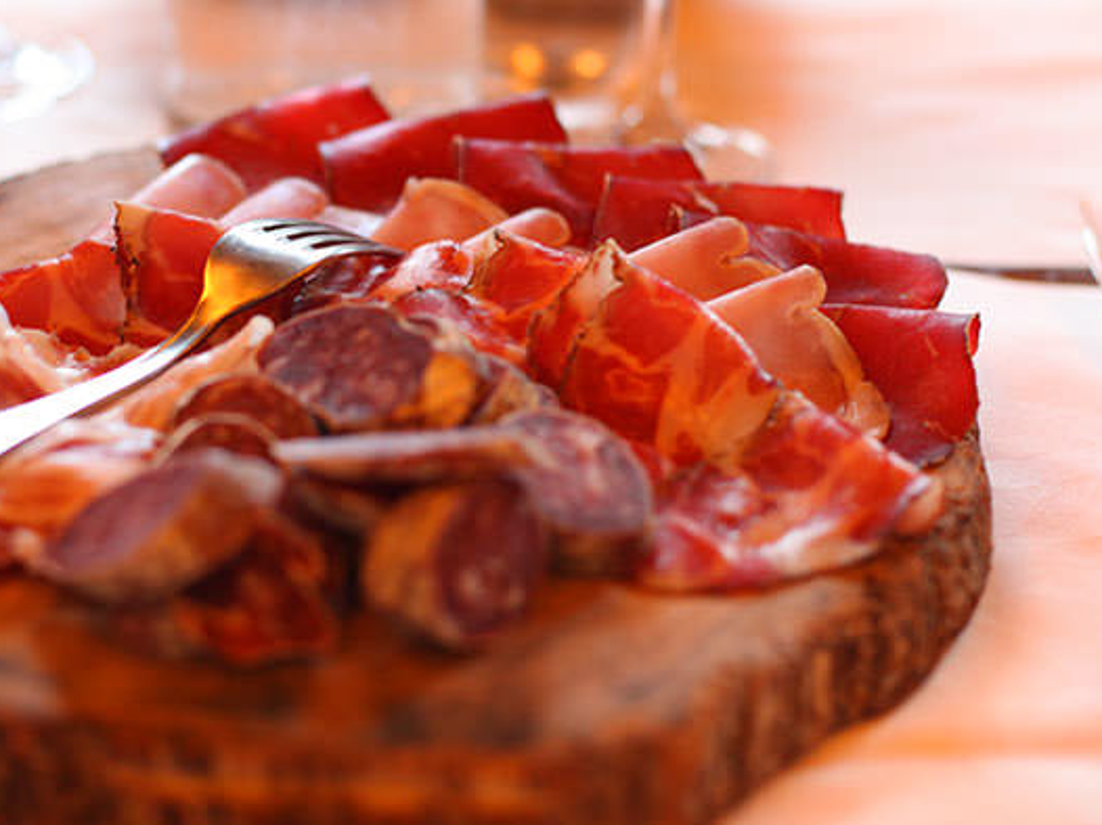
sensor-to-dark red cured meat slice at (x=717, y=407) distance (centimetres):
61.0
farther target (the surface at (x=619, y=509), the bresaola slice at (x=709, y=199)):
bresaola slice at (x=709, y=199)
estimated depth of the salami slice at (x=407, y=455) (centimetres):
54.0
distance from camera to the surface at (x=717, y=199) (centimetres):
70.9
depth of the surface at (x=359, y=191) (centimetres):
73.6
